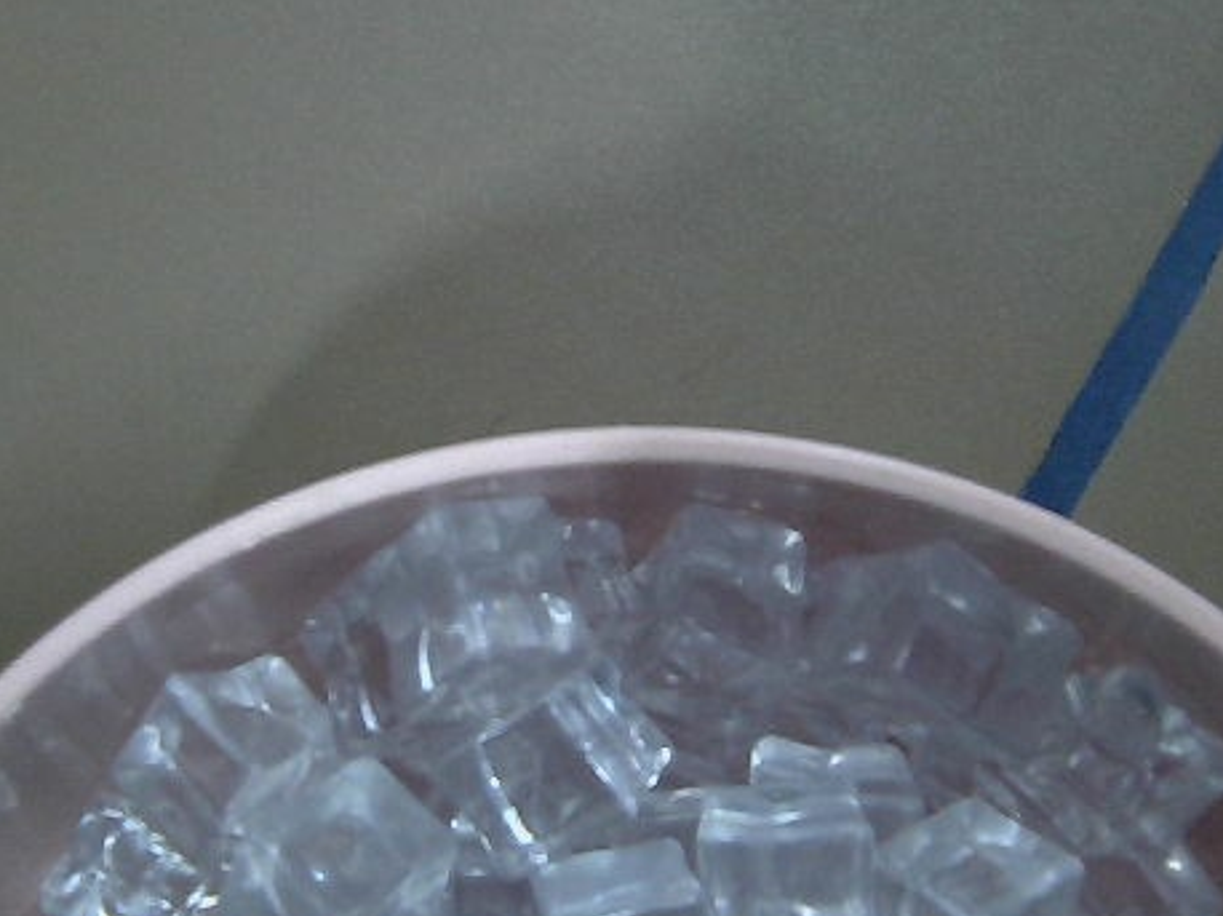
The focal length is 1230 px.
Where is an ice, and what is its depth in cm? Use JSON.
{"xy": [612, 898], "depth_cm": 16.8}
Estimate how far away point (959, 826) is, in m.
0.170
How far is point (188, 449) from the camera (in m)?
0.228
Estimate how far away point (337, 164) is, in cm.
22.3
